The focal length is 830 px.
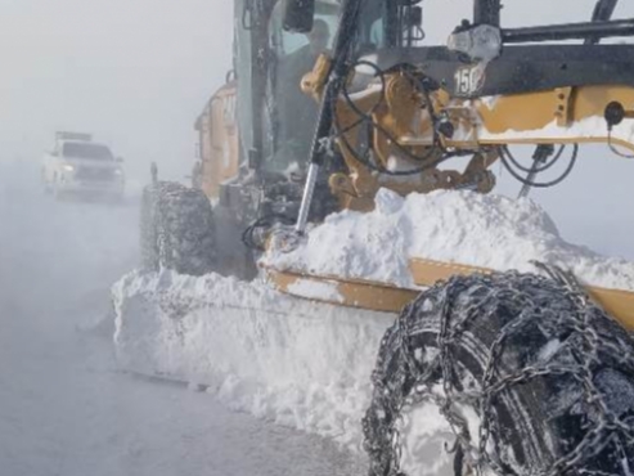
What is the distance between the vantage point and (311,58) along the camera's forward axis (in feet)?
22.6

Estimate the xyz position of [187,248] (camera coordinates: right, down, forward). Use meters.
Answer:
(-1.07, 0.09, 6.90)

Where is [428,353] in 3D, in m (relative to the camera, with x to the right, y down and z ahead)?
(0.36, 0.37, 2.66)

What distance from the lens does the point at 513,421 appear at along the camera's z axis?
2.15 metres

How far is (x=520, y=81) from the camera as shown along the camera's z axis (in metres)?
3.45

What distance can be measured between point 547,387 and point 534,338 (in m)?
0.18

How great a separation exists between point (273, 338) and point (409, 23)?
11.3 feet

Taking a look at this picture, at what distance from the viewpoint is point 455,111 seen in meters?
4.27

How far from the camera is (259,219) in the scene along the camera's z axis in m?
6.37

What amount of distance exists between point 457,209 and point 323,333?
131 centimetres

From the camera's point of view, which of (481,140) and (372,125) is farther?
(372,125)

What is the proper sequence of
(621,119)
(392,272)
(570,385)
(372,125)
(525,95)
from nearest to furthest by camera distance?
(570,385), (621,119), (525,95), (392,272), (372,125)

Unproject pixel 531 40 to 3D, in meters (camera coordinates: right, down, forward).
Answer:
(0.89, -0.81, 3.39)

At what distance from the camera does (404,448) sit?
288cm

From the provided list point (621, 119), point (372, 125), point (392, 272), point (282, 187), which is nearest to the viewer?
point (621, 119)

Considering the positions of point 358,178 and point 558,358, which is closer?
point 558,358

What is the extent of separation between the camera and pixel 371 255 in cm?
437

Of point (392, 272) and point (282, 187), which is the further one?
point (282, 187)

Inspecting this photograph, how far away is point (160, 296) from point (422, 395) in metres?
3.18

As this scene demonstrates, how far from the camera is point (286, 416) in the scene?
498cm

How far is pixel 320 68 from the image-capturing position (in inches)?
205

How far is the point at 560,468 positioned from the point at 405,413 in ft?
3.03

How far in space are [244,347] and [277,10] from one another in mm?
2993
